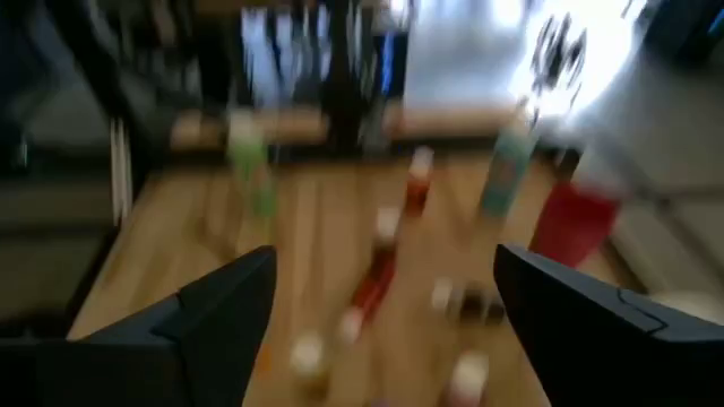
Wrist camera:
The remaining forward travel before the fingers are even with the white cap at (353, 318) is 26.1cm.
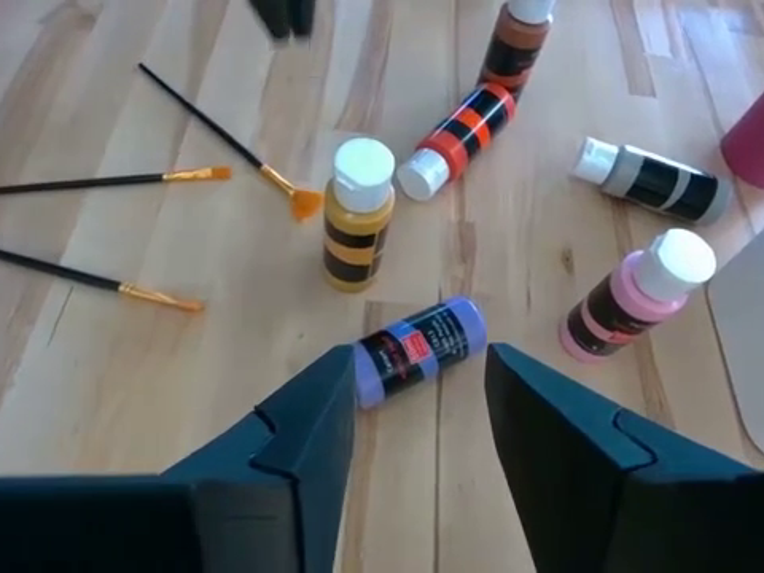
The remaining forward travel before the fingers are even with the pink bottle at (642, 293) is 12.5cm.
